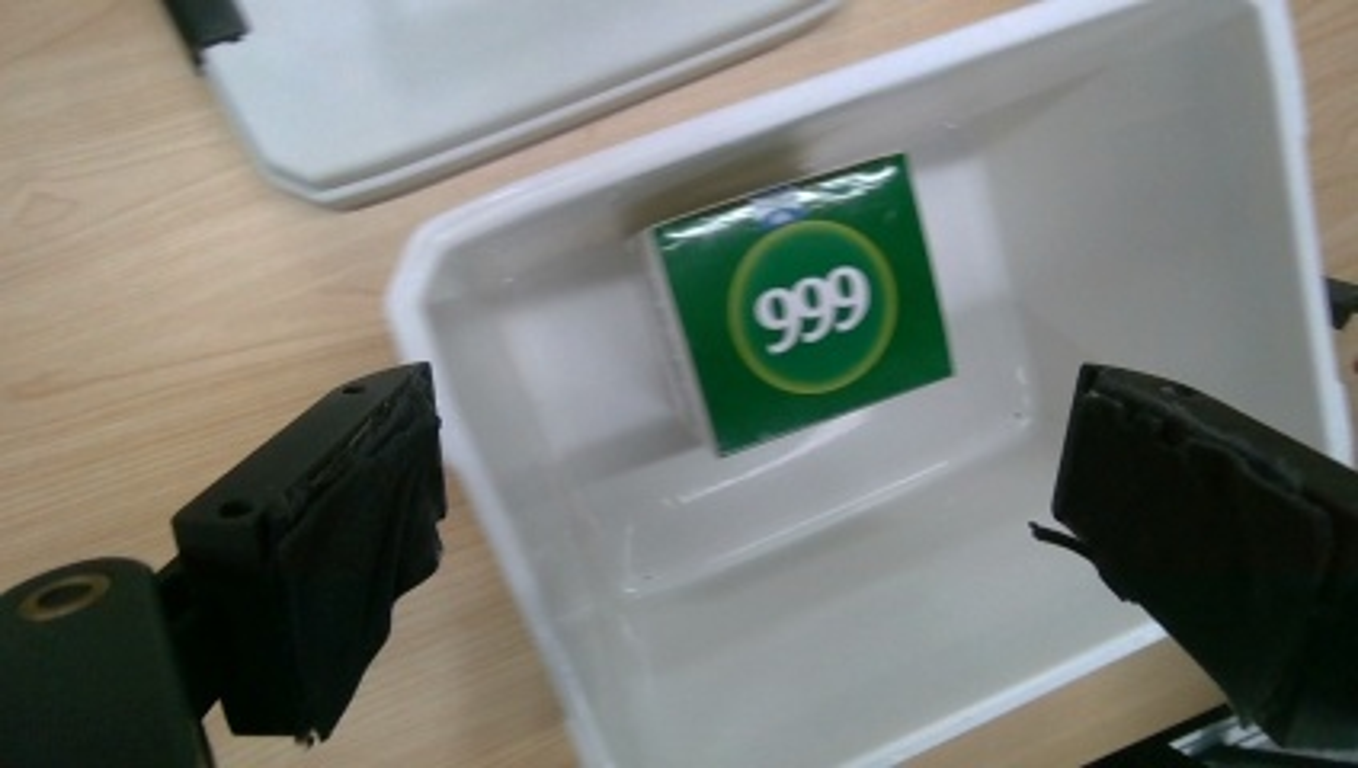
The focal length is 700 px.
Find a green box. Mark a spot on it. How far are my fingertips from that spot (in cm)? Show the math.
Where the fingertips would meet: at (738, 430), depth ≈ 11.4 cm
Green box: at (795, 270), depth ≈ 21.6 cm
Forward = object depth - fingertip depth = 21.6 - 11.4 = 10.2 cm
Right of the fingertips ≈ 2.6 cm
Down from the fingertips ≈ -4.3 cm
Distance = √(forward² + right² + down²) = √(10.2² + 2.6² + (-4.3)²) = 11.4 cm
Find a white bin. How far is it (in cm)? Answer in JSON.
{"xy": [799, 603], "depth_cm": 29.3}
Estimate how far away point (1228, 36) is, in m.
0.218
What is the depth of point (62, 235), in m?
0.249
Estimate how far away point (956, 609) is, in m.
0.275
